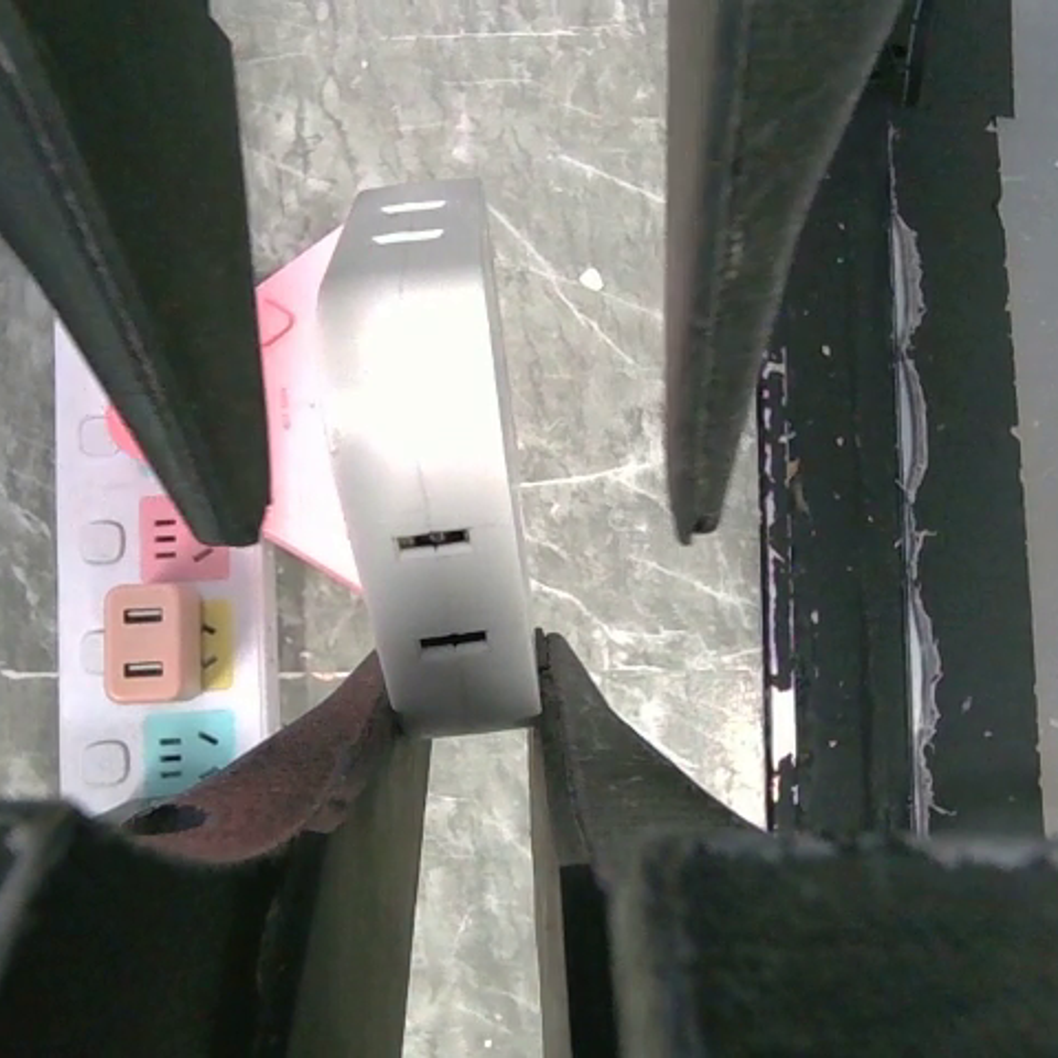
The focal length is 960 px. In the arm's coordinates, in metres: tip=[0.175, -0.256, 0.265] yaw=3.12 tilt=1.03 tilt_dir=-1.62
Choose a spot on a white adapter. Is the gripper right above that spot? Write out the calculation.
White adapter: pixel (419, 419)
Spot straight below the gripper: (485, 646)
Offset right in the image ≈ -0.006 m
Offset up in the image ≈ 0.020 m
Image right, in the arm's axes = (cos(yaw), sin(yaw)) = (cos(3.12), sin(3.12)) = (-1.000, 0.022)
Image up, in the arm's axes = (-sin(yaw), cos(yaw)) = (-0.022, -1.000)
Move = offset right * image right + offset up * image up = -0.006 * (-1.000, 0.022) + 0.020 * (-0.022, -1.000) = (0.006, -0.020) m
Target = tip + move = (0.175, -0.256) + (0.006, -0.020) = (0.181, -0.276) m
Distance to move = sqrt(0.006^2 + (-0.020)^2) = 0.021 m
Lined up (within 0.02 m)? 0.021 >= 0.02, so no
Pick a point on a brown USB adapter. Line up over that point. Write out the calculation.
Brown USB adapter: pixel (153, 611)
Spot straight below the gripper: (485, 646)
Offset right in the image ≈ -0.111 m
Offset up in the image ≈ 0.016 m
Image right, in the arm's axes = (cos(yaw), sin(yaw)) = (cos(3.12), sin(3.12)) = (-1.000, 0.022)
Image up, in the arm's axes = (-sin(yaw), cos(yaw)) = (-0.022, -1.000)
Move = offset right * image right + offset up * image up = -0.111 * (-1.000, 0.022) + 0.016 * (-0.022, -1.000) = (0.111, -0.018) m
Target = tip + move = (0.175, -0.256) + (0.111, -0.018) = (0.286, -0.274) m
Distance to move = sqrt(0.111^2 + (-0.018)^2) = 0.112 m
Lined up already (within 0.02 m)? 0.112 >= 0.02, so no
